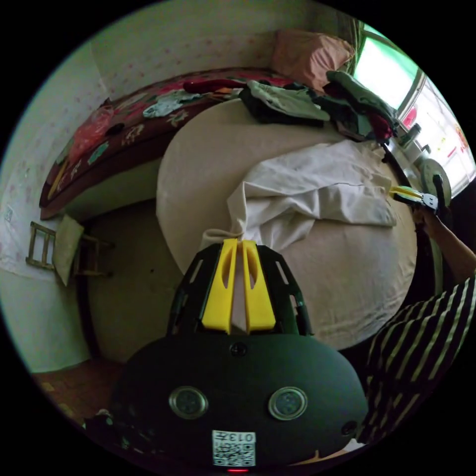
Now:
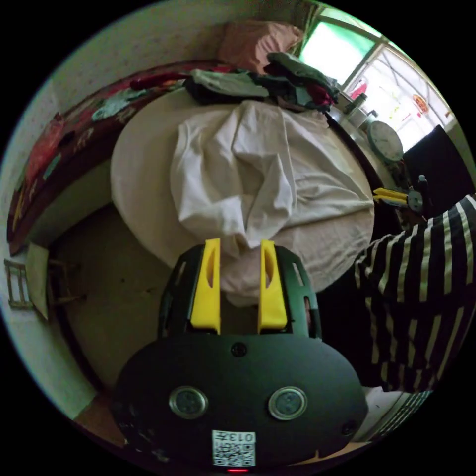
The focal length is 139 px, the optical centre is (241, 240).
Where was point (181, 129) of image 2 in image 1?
[237, 148]
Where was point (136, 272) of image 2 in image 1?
[167, 266]
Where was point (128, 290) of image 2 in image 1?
[156, 281]
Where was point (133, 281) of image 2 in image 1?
[162, 274]
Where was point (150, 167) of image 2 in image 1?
[200, 187]
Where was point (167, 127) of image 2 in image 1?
[222, 140]
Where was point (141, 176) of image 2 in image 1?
[189, 195]
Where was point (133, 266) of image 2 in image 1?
[166, 260]
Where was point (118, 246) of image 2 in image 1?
[155, 238]
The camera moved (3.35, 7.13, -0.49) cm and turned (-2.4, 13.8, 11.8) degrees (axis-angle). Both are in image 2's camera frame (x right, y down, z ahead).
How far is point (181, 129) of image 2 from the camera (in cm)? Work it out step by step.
Same point in image 1: (237, 148)
Lens distortion: too large to triangulate
Depth ~ 29.1 cm
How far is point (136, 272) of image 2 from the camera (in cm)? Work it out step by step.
Same point in image 1: (167, 266)
Lens distortion: too large to triangulate
Depth ~ 89.7 cm
